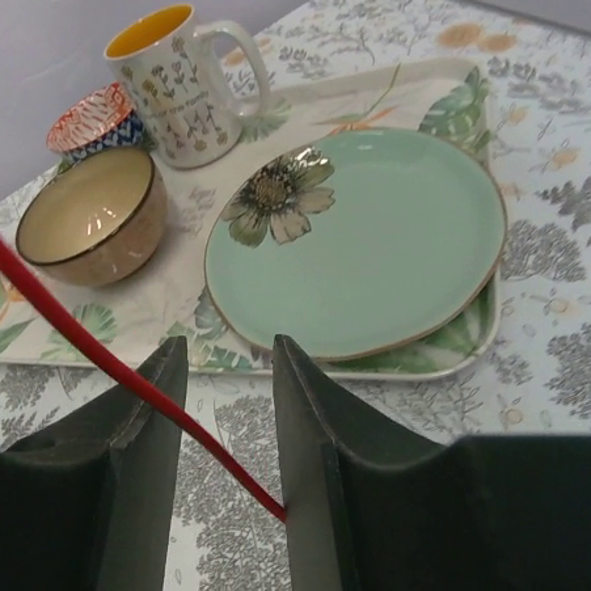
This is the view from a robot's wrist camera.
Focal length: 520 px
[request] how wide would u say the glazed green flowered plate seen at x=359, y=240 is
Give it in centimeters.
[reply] 19.4 cm
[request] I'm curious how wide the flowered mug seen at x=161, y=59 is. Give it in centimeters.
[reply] 11.6 cm
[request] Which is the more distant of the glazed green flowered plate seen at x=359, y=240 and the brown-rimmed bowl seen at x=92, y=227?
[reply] the brown-rimmed bowl
